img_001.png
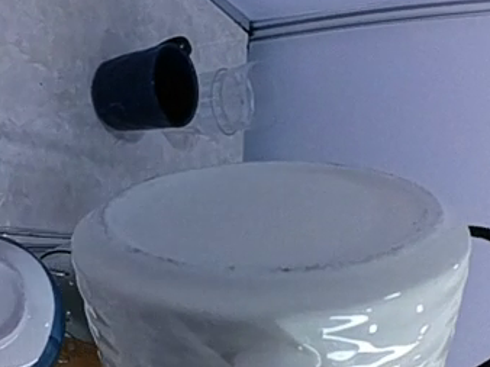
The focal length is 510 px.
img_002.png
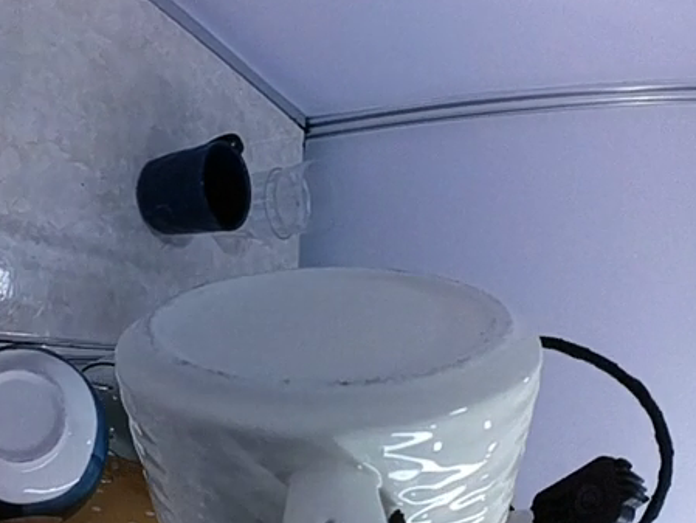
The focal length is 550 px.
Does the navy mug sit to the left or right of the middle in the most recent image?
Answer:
left
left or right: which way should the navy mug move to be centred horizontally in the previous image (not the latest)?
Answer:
right
